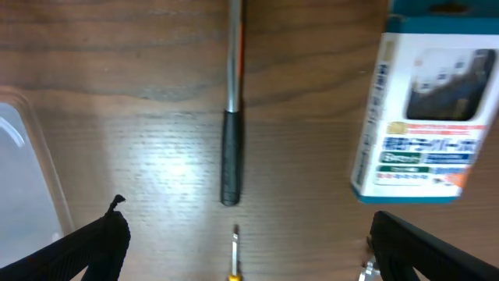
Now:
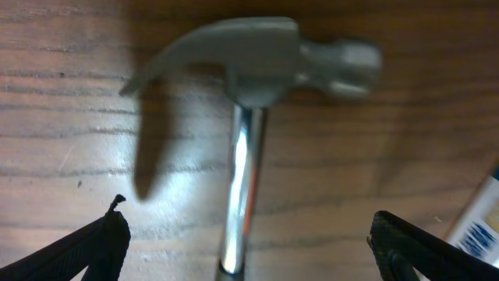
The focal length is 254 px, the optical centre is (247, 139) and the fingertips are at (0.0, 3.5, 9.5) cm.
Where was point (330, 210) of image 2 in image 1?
[290, 68]
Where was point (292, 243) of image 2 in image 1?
[272, 97]
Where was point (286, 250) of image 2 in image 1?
[268, 105]
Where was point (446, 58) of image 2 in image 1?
out of view
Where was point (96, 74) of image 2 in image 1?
out of view
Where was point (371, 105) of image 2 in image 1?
out of view
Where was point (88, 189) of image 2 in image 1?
[144, 59]
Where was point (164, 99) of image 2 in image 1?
out of view
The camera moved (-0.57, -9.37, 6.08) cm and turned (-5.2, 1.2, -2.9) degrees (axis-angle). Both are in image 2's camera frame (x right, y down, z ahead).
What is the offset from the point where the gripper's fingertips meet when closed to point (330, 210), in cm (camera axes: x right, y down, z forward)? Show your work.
Match in image 1: (290, 68)
Lens distortion: small
Without the rotation = (290, 68) rotated by (5.2, -1.2, 2.9) degrees = (290, 45)
Disparity in y = 45 - 210 = -165 px
Pixels from centre = 45 - 139 = -94 px
Depth = (focal length * move down - pixels from centre * move ahead) / disparity = (254 * (-9.37) - (-94) * 6.08) / (-165) = (-2379.98 - (-571.52)) / (-165) = -1808.46 / (-165) = 11.0 cm
Right of the camera = (x - centre x) * depth / focal length = (330 - 247) * 11.0 / 254 = 3.6 cm
Down from the camera = (y - centre y) * depth / focal length = (210 - 139) * 11.0 / 254 = 3.1 cm
From the fingertips = (right, down, depth) - fingertips = (3.6, 3.1, 11.0) - (0.0, 3.5, 9.5) = (3.6, -0.4, 1.5) cm
Between the fingers? no
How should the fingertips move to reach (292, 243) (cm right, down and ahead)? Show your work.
Match in image 1: (272, 97)
Lens distortion: small
Without the rotation = (272, 97) rotated by (5.2, -1.2, 2.9) degrees = (270, 74)
Disparity in y = 74 - 243 = -169 px
Pixels from centre = 74 - 139 = -65 px
Depth = (focal length * move down - pixels from centre * move ahead) / disparity = (254 * (-9.37) - (-65) * 6.08) / (-169) = (-2379.98 - (-395.2)) / (-169) = -1984.78 / (-169) = 11.7 cm
Right of the camera = (x - centre x) * depth / focal length = (292 - 247) * 11.7 / 254 = 2.1 cm
Down from the camera = (y - centre y) * depth / focal length = (243 - 139) * 11.7 / 254 = 4.8 cm
From the fingertips = (right, down, depth) - fingertips = (2.1, 4.8, 11.7) - (0.0, 3.5, 9.5) = (2.1, 1.3, 2.2) cm
Between the fingers? no
